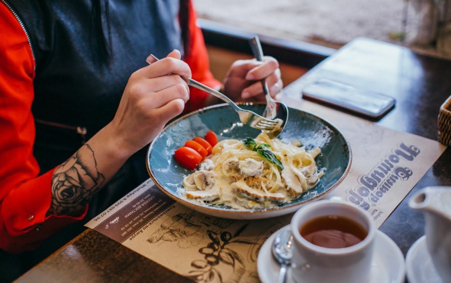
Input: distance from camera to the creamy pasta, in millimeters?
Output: 689 mm.
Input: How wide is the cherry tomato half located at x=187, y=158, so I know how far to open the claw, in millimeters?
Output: 26 mm.
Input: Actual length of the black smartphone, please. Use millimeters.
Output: 134 mm.
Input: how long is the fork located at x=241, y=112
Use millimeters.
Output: 188 mm.
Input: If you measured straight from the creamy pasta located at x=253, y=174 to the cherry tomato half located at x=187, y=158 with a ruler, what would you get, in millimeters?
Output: 102 mm.
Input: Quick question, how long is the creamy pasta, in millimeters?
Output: 158 mm.
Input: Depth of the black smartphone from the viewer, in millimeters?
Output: 886 mm.
